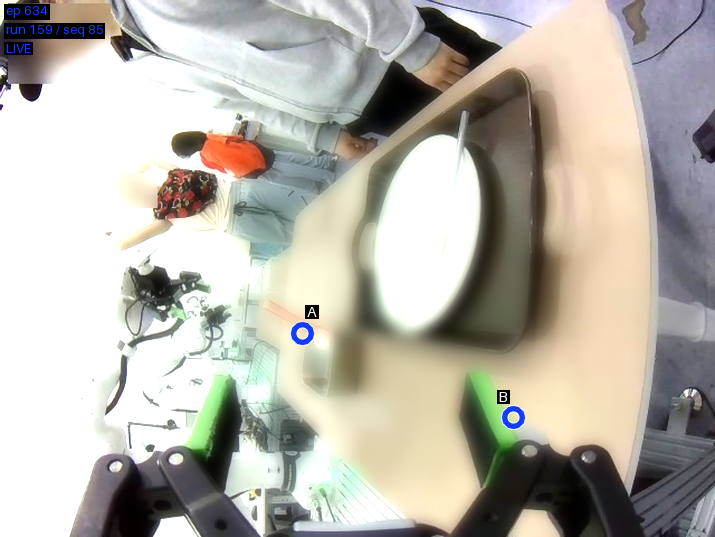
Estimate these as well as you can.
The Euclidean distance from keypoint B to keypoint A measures 79.0 centimetres.
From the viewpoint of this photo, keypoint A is 107.8 centimetres away.
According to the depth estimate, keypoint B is 34.7 centimetres from the camera.
